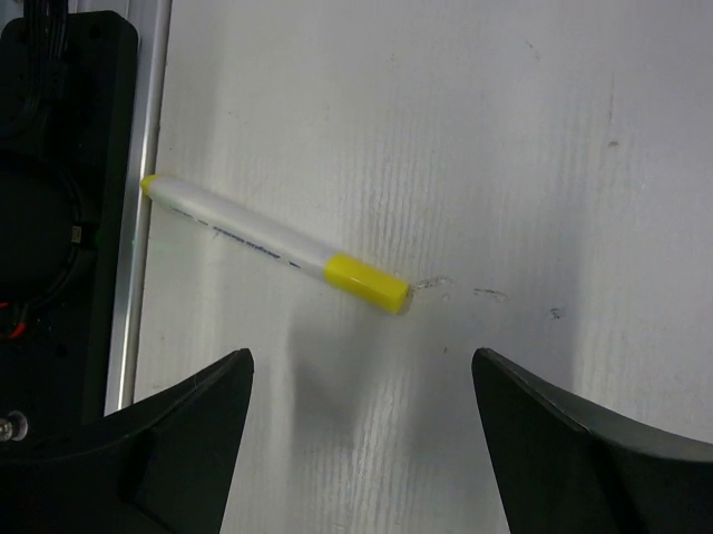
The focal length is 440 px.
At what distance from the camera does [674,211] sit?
0.466ft

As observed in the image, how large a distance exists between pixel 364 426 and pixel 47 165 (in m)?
0.168

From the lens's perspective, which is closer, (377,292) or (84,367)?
(377,292)

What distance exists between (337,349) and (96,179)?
12.7 centimetres

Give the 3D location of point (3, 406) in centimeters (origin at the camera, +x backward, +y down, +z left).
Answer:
(-19.3, 5.9, 16.1)

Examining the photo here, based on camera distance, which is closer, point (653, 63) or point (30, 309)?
point (653, 63)

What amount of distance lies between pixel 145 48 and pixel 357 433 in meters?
0.191

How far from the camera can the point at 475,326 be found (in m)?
0.156

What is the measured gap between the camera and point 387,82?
16.8 cm

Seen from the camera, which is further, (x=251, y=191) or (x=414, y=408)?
(x=251, y=191)

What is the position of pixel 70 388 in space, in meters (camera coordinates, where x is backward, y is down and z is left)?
(-0.184, 0.049, 0.125)

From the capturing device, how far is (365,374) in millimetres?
166

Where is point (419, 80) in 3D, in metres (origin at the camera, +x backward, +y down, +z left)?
(-0.165, -0.073, -0.020)

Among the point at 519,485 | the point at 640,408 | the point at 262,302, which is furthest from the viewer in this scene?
the point at 262,302

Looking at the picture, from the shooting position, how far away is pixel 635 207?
0.145 m

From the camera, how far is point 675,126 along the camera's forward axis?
14.3 cm

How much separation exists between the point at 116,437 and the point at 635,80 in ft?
0.587

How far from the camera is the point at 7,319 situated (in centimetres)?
18.5

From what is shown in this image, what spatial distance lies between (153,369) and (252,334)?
51mm

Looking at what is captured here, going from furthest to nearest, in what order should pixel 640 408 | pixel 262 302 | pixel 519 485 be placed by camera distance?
pixel 262 302
pixel 640 408
pixel 519 485

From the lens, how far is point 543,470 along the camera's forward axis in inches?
3.54

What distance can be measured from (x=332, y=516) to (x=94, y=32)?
9.02 inches

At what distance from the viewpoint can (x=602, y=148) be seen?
0.148 meters
